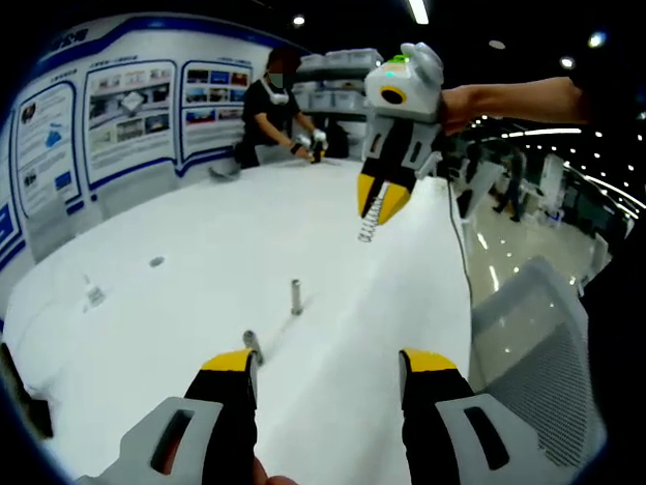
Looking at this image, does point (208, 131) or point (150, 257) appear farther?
point (208, 131)

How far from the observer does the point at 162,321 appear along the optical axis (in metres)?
0.25

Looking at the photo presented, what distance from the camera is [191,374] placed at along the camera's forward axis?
19.5 cm

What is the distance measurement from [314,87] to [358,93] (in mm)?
1343

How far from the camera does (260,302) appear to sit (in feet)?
1.05

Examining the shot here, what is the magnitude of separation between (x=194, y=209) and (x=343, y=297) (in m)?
0.59

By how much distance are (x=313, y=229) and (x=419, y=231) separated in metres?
0.30

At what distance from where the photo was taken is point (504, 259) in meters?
2.05

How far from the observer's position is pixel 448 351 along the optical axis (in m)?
0.24

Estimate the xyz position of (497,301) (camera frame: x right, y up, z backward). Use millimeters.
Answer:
(287, -93, -268)

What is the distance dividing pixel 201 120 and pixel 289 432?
250.9 cm

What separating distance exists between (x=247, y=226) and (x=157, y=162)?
183.5 centimetres

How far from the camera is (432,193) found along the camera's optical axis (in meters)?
1.01

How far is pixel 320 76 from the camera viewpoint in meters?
2.16

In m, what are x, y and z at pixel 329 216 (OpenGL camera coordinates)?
(0.019, 0.076, -0.632)

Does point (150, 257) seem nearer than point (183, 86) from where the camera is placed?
Yes

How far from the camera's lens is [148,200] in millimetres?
759

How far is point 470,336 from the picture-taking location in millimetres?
264

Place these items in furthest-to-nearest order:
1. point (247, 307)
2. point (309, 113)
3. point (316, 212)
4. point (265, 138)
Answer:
point (309, 113)
point (265, 138)
point (316, 212)
point (247, 307)

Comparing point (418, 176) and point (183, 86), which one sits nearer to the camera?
point (418, 176)

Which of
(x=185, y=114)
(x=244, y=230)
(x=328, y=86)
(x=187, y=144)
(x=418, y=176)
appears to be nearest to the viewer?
(x=418, y=176)

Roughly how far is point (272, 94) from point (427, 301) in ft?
4.72

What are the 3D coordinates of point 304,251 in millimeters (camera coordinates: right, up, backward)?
(-38, -18, -457)
